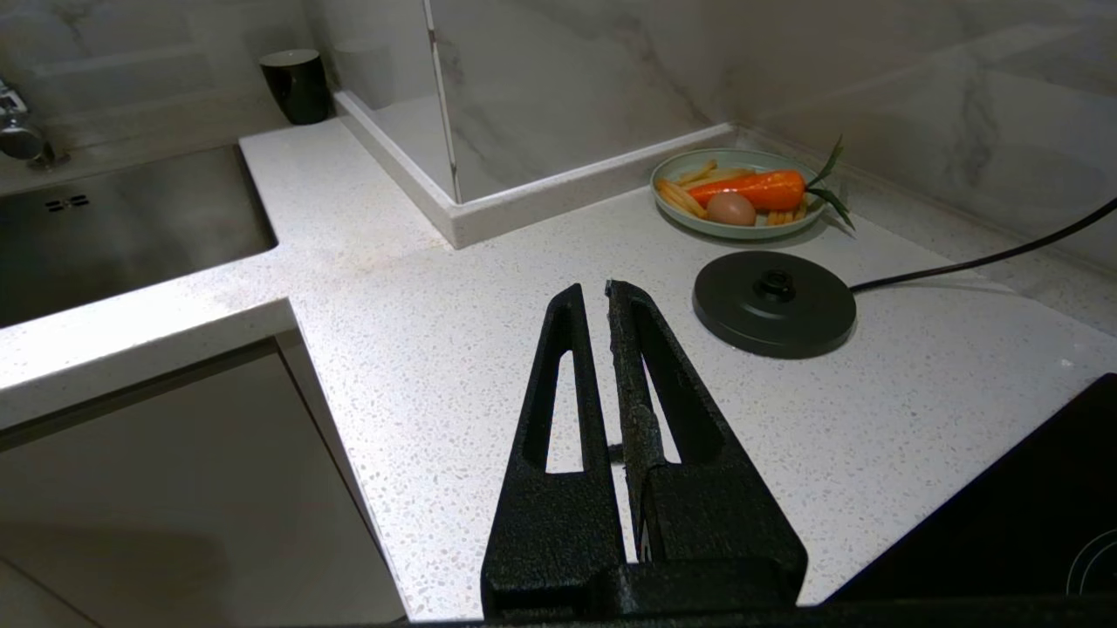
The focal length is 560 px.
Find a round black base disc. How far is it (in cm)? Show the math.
Location: (773, 302)
Edge pixels: (694, 291), (855, 318)
Span in pixels = √((855 − 694)² + (318 − 291)²) = 163 px
Real span ≈ 13.1 cm
Distance from the camera = focal length × real span ÷ span in pixels = 560 × 13.1 ÷ 163 = 45.0 cm
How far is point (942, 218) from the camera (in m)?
0.554
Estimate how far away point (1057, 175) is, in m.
0.458
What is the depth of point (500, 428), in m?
0.401
